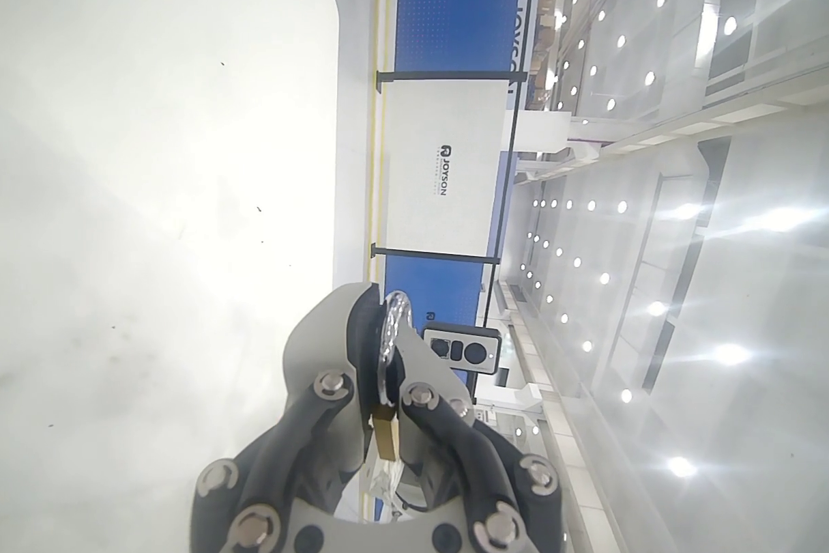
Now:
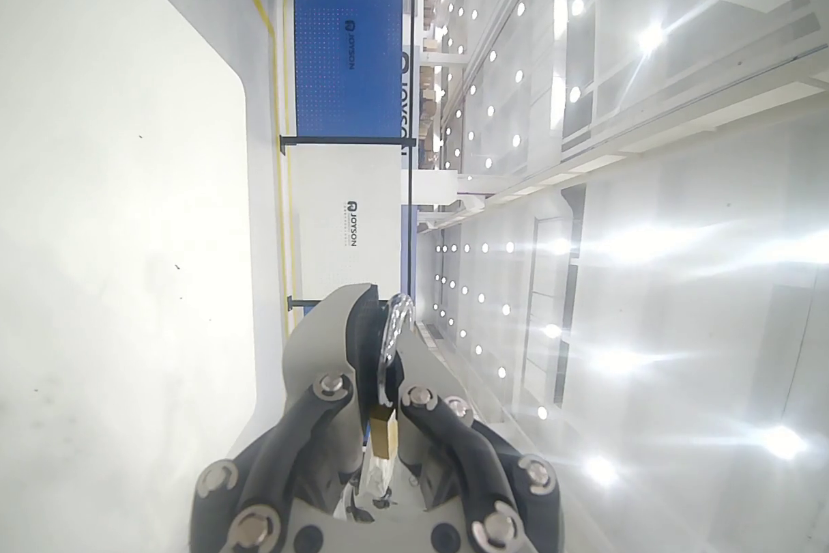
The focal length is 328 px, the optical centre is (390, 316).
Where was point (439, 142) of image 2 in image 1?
[554, 78]
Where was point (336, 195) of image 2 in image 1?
[430, 138]
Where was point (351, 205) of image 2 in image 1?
[444, 149]
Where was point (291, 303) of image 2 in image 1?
[374, 250]
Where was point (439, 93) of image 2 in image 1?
[560, 19]
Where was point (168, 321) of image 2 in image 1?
[244, 264]
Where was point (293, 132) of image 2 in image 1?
[391, 67]
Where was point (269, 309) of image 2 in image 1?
[351, 256]
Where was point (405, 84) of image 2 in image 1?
[521, 10]
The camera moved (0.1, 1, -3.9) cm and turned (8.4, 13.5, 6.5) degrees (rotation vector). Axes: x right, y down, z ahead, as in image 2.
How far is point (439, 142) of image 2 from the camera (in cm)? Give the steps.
Match in image 1: (554, 78)
Lens distortion: too large to triangulate
Estimated depth ≈ 876.8 cm
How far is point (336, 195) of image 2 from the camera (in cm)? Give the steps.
Match in image 1: (430, 138)
Lens distortion: small
Without the rotation = (430, 138) rotated by (-8.4, -13.5, -6.5) degrees = (336, 196)
Parallax in y = 196 − 195 = 1 px, too small to triangulate
Estimated depth ≈ 291.2 cm
